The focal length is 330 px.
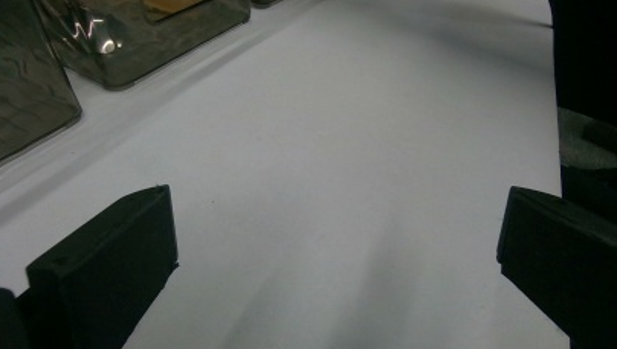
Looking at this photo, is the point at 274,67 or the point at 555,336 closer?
the point at 555,336

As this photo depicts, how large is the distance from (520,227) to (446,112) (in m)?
0.18

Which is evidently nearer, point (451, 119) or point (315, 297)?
point (315, 297)

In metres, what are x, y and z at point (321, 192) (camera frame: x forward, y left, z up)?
(0.176, -0.007, -0.010)

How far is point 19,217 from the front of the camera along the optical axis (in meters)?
0.14

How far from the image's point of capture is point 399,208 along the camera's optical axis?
0.17 m

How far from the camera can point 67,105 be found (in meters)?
0.18

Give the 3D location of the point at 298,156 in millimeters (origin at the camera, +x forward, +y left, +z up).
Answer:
(191, 6, 11)

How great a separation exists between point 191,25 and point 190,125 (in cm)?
8.8

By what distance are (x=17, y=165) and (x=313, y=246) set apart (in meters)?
0.15

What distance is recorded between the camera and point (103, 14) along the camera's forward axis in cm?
17.7

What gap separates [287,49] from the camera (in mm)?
272

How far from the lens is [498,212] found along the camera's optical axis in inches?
7.15

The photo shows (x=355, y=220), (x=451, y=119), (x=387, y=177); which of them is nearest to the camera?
(x=355, y=220)

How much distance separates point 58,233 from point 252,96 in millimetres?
133

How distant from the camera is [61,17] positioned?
0.590 ft

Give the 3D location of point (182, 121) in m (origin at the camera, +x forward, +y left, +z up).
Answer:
(0.198, 0.076, 0.032)

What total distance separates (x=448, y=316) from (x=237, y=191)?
0.11m

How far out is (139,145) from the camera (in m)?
0.18

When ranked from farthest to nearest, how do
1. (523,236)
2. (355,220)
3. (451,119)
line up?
(451,119)
(355,220)
(523,236)

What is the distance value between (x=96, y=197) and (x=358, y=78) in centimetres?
19.1

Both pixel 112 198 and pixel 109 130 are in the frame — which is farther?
pixel 109 130

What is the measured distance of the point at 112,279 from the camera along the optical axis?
6.3 cm
